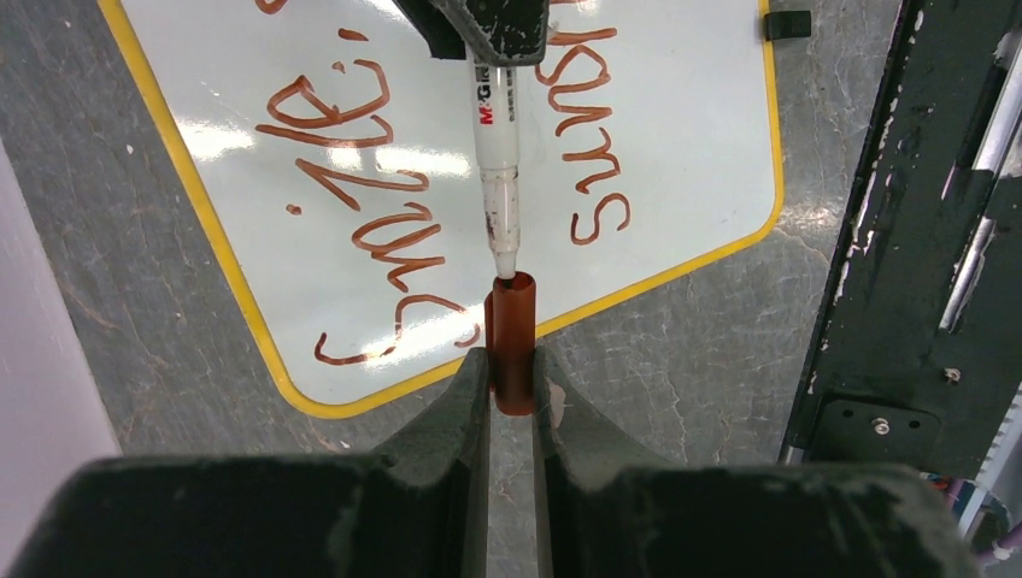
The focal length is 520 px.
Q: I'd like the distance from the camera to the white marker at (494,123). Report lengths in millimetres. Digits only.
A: 108
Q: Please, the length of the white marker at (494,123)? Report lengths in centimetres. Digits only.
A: 5
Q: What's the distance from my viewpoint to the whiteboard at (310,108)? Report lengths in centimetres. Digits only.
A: 19
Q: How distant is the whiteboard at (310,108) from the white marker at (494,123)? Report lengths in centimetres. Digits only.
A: 12
